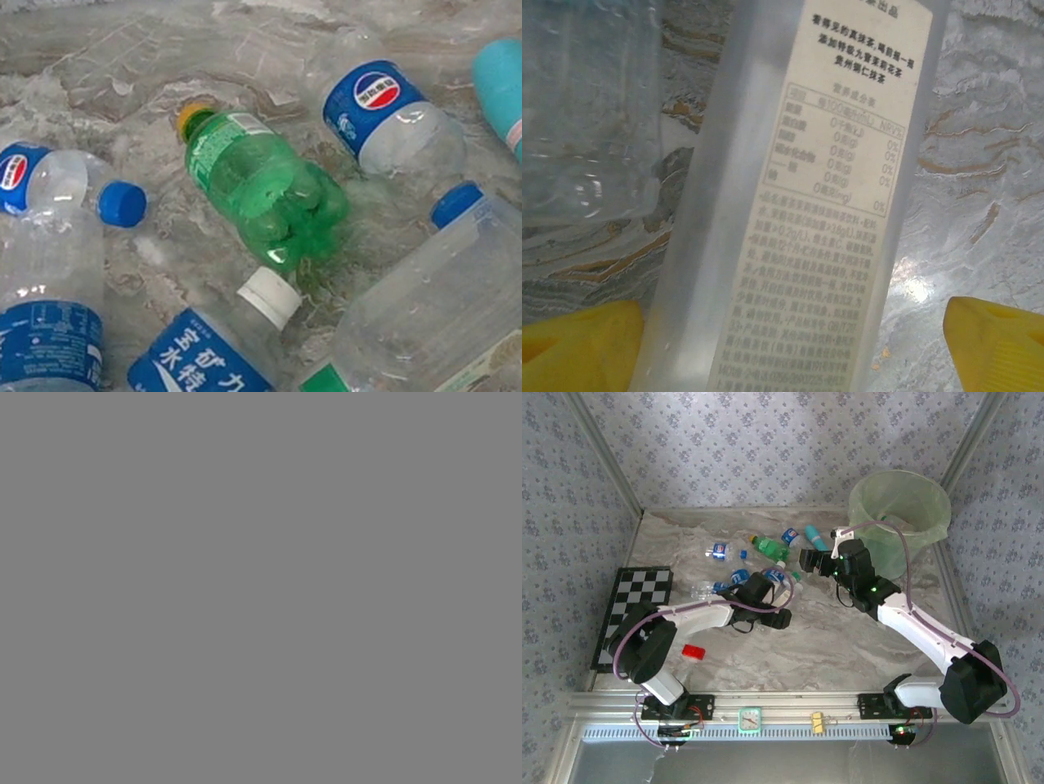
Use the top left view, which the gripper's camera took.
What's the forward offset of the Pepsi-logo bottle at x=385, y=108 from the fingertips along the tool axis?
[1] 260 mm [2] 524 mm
1
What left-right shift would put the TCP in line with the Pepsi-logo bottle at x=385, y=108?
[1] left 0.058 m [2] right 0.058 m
2
